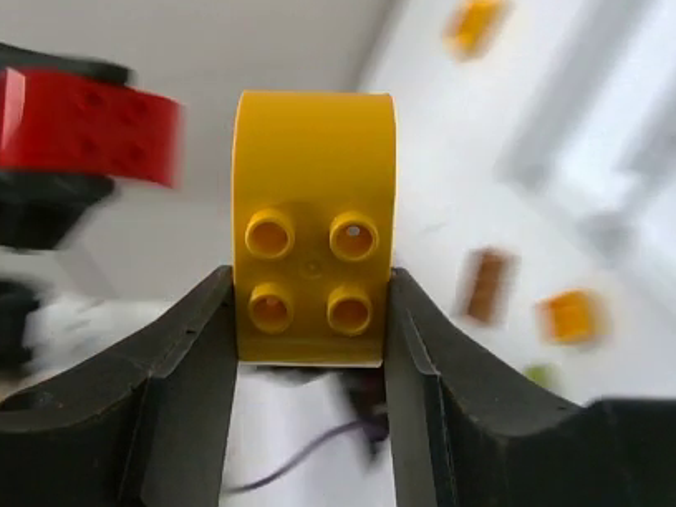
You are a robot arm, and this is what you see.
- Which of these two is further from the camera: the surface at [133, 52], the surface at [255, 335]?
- The surface at [133, 52]
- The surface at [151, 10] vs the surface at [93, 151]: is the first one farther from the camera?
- Yes
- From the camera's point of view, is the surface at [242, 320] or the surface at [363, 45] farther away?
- The surface at [363, 45]
